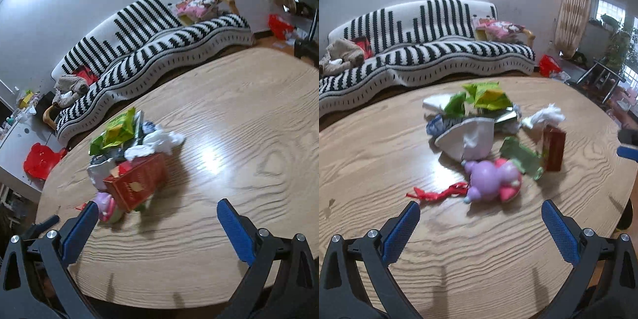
Input: How far into the scene is the red carton at (138, 184), counting from the camera?
A. 0.11 m
B. 0.20 m
C. 0.06 m
Output: B. 0.20 m
Input: Work out how far the tissue at (157, 145) is from the surface at (247, 258).
A. 0.08 m
B. 0.17 m
Output: B. 0.17 m
Input: How do the tissue at (157, 145) and the red plastic chair at (40, 159) compare, which is closer to the camera?
A. the tissue
B. the red plastic chair
Output: A. the tissue
Input: Determine whether the green wrappers at (118, 130) is located at a distance greater than 0.14 m from the camera.
A. No
B. Yes
Output: B. Yes
Input: Estimate the distance between the camera and the surface at (144, 82).
A. 0.38 m
B. 0.80 m
C. 3.54 m
D. 1.69 m
Output: B. 0.80 m
Input: What depth does the camera see the surface at (66, 47) at?
A. 1.54 m
B. 1.01 m
C. 0.67 m
D. 2.35 m
Output: B. 1.01 m
